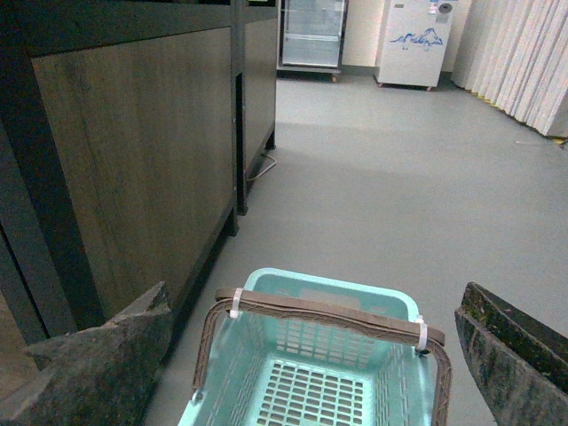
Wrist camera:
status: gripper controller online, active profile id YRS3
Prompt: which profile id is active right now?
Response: YRS3

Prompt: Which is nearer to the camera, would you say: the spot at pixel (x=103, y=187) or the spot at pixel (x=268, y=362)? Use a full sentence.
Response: Checking the spot at pixel (x=103, y=187) against the spot at pixel (x=268, y=362), the one with less depth is the spot at pixel (x=103, y=187).

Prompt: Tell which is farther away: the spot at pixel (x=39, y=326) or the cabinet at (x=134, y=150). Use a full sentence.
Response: Of the spot at pixel (x=39, y=326) and the cabinet at (x=134, y=150), the one with the larger depth is the cabinet at (x=134, y=150).

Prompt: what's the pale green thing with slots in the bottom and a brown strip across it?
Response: a plastic basket

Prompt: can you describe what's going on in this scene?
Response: an empty mint-coloured basket with a brown handle sits on a plain grey floor, between two dark gripper fingers. a big brown panelled unit with a dark frame runs along the left. at the back there are white appliance-like units on casters and a pale pleated curtain or panel on the right.

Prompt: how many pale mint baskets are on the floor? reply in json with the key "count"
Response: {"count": 1}

